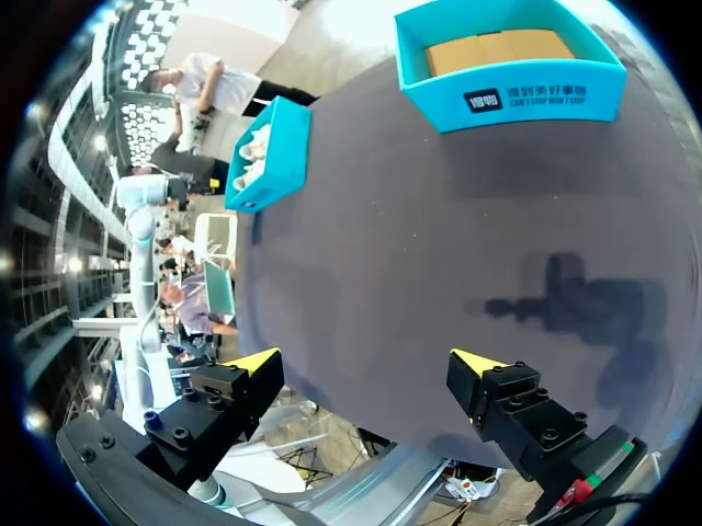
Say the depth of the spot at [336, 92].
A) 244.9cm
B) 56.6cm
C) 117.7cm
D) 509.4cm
B
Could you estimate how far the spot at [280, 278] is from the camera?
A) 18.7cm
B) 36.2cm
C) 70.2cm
C
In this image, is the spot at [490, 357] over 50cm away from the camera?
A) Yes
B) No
B
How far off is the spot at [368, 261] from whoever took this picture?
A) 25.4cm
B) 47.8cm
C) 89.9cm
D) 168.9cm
B
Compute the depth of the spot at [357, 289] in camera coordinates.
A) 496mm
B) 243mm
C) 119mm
A
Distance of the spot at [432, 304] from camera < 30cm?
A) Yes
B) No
B
